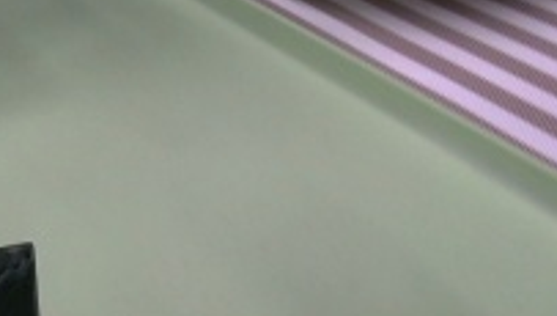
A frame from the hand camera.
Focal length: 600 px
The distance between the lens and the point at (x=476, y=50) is twenty-eight centimetres.
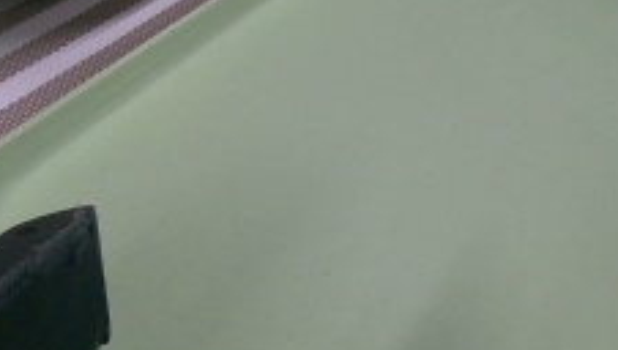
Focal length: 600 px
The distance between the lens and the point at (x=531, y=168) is twenty-one centimetres.
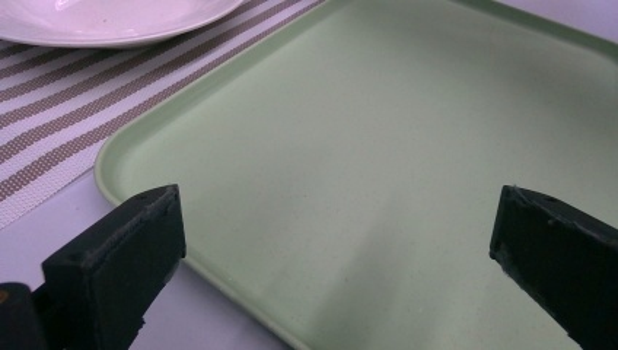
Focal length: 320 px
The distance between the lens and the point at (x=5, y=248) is fourteen centimetres.
